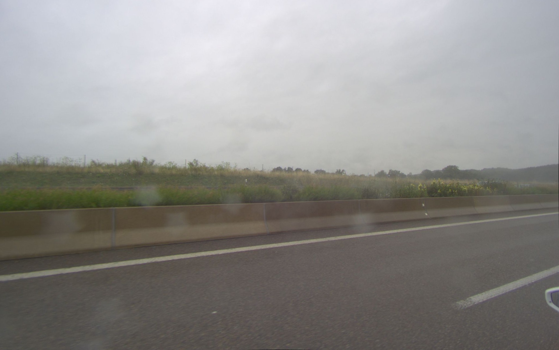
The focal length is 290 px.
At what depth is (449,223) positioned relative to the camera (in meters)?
9.97

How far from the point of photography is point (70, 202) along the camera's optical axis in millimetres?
6143

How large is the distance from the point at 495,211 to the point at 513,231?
633cm

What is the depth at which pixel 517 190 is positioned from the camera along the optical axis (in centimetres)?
1545

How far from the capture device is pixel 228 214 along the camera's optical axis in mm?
7225

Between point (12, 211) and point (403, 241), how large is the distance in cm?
830

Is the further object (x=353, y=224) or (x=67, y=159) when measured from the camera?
(x=67, y=159)

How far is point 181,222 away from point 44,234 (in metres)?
2.48

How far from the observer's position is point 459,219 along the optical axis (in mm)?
10803

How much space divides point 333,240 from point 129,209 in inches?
187

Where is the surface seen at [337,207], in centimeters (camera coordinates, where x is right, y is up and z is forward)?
(177, -91, 902)

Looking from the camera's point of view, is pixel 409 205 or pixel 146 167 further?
pixel 146 167

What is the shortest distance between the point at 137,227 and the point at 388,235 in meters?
6.28

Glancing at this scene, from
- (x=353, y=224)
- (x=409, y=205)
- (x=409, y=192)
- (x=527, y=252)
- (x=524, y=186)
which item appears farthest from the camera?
(x=524, y=186)

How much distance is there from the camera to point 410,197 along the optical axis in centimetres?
1096

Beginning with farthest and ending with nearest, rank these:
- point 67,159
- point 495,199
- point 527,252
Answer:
point 67,159
point 495,199
point 527,252

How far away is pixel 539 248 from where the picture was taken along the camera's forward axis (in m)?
6.48

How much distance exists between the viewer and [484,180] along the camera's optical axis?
15.9 meters

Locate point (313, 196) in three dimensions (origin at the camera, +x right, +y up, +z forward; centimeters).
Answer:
(98, -58, 885)

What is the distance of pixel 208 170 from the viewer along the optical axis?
30996mm

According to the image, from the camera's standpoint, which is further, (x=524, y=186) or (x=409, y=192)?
(x=524, y=186)

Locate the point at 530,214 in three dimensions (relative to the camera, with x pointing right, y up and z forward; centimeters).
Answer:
(1133, -163, 1303)

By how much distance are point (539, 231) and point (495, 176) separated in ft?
27.3
